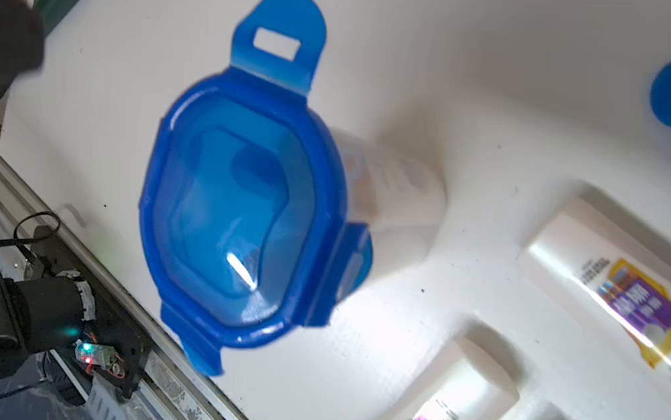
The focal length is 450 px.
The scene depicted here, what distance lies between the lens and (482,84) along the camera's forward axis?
0.817 feet

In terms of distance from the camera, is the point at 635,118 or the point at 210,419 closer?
the point at 635,118

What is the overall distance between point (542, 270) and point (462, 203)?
0.175ft

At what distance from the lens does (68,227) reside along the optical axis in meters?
0.42

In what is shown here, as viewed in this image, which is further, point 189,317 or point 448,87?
point 448,87

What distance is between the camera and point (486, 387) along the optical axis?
226 mm

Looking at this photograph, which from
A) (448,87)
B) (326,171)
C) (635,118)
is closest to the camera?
(326,171)

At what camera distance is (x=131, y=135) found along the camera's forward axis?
373 mm

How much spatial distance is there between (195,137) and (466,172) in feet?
0.52

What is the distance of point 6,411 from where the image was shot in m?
0.48

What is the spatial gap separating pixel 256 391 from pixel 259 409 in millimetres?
12

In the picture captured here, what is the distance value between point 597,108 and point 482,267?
87 millimetres

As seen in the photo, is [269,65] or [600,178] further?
[600,178]

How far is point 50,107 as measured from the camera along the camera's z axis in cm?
42.9

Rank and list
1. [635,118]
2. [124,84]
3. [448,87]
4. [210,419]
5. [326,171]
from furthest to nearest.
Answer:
[124,84] > [210,419] > [448,87] > [635,118] > [326,171]

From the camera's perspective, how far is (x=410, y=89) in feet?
0.87

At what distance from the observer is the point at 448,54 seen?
25.7 cm

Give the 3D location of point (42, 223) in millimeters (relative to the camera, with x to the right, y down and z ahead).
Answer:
(-312, 13, 436)

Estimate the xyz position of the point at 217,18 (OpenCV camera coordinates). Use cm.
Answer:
(-9.0, -13.2, 32.8)

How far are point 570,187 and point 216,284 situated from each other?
17.8cm

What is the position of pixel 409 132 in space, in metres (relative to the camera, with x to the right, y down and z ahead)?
(0.040, -0.041, 0.265)

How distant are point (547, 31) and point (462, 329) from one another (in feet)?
0.48

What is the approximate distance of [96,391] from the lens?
393 mm
